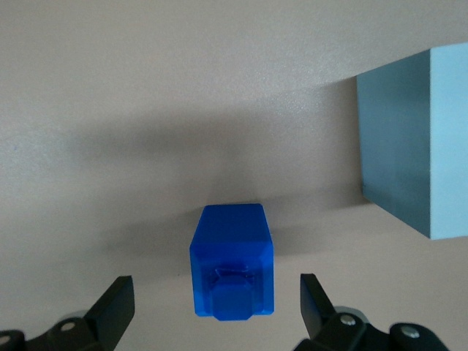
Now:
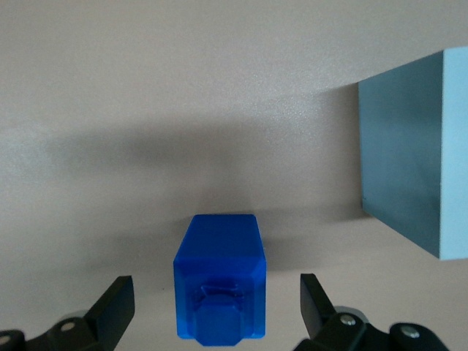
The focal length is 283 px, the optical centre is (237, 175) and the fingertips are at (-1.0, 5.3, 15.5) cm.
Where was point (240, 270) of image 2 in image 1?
[250, 253]
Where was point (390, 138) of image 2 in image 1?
[386, 128]
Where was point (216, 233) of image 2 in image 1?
[227, 221]
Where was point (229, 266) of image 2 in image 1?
[240, 250]
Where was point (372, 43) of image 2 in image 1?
[369, 38]
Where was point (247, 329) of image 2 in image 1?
[258, 306]
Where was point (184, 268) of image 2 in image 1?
[199, 254]
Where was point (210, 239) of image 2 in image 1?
[221, 227]
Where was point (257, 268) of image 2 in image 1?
[265, 252]
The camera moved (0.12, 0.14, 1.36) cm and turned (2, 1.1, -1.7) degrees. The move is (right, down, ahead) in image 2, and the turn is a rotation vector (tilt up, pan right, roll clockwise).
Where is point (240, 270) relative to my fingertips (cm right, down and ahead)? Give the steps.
Match in image 1: (250, 253)
Lens distortion: small
With the camera's turn undone = (250, 253) rotated by (-2, -1.1, 1.7) degrees = (242, 264)
Disparity in y = 264 − 270 = -6 px, too small to triangulate
Depth by eye ≈ 13.6 cm
Right of the camera = (x − centre x) × depth / focal length = (240 − 237) × 13.6 / 283 = 0.1 cm
Down from the camera = (y − centre y) × depth / focal length = (270 − 175) × 13.6 / 283 = 4.6 cm
Offset = (right, down, depth) − fingertips = (0.1, 4.6, 13.6) − (-1.0, 5.3, 15.5) = (1.1, -0.7, -1.9) cm
Would closing now pinch that exact spot? yes
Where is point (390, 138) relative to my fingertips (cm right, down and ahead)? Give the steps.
Match in image 1: (386, 128)
Lens distortion: small
With the camera's turn undone = (386, 128) rotated by (-2, -1.1, 1.7) degrees = (380, 143)
Disparity in x = 380 − 390 = -10 px
Pixels from centre = 380 − 237 = 143 px
Depth = (focal length × move right − pixels from centre × move ahead) / disparity = (283 × 0.12 − 143 × 1.36) / (-10) = (33.96 − 194.48) / (-10) = -160.52 / (-10) = 16.1 cm
Right of the camera ≈ 8.9 cm
Down from the camera ≈ -2.1 cm
Offset = (right, down, depth) − fingertips = (8.9, -2.1, 16.1) − (-1.0, 5.3, 15.5) = (9.9, -7.4, 0.6) cm
Would closing now pinch that exact spot? no
